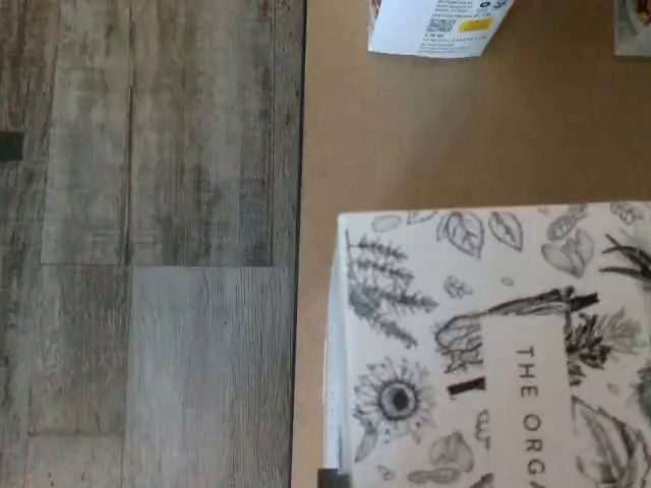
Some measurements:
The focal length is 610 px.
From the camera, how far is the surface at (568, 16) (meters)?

0.320 m

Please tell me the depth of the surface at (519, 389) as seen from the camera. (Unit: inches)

4.3 in

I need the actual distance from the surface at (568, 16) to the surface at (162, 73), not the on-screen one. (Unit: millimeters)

238 mm

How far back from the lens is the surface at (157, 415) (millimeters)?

355 mm

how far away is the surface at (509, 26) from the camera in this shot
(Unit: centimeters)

31.7 cm

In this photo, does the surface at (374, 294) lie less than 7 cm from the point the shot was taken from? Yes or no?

no

